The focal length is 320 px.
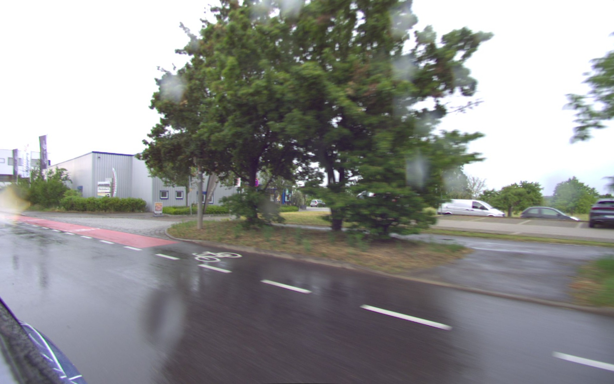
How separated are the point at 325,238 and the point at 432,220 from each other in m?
2.79

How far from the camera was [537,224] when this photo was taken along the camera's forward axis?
18547 mm

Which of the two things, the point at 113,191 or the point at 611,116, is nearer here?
the point at 611,116

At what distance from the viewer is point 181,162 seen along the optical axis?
1204 centimetres

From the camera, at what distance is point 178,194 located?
108 ft

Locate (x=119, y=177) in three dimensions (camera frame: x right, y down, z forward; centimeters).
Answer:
(-1953, -135, 3416)

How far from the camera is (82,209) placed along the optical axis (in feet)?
93.3

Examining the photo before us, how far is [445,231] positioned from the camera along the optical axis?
37.9ft

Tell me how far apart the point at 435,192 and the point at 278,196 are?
20.3ft

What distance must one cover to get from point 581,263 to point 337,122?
595 cm

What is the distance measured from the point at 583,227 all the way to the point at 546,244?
11.7 meters

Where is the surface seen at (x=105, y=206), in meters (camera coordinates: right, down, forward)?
(-17.32, 1.34, 28.03)

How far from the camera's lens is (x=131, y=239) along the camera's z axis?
34.6ft

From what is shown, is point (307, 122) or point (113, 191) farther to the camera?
point (113, 191)

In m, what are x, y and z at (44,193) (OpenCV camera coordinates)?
(-23.92, 0.20, 29.64)

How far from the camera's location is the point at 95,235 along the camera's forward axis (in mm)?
11875

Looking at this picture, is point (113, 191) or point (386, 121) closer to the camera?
point (386, 121)

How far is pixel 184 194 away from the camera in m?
33.4

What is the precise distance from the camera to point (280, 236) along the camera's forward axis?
380 inches

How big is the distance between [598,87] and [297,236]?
729 centimetres

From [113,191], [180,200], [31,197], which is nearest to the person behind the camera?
[113,191]

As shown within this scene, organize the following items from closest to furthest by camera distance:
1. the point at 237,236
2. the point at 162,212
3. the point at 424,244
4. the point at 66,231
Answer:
the point at 424,244 < the point at 237,236 < the point at 66,231 < the point at 162,212

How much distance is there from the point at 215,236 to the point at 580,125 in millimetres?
9023
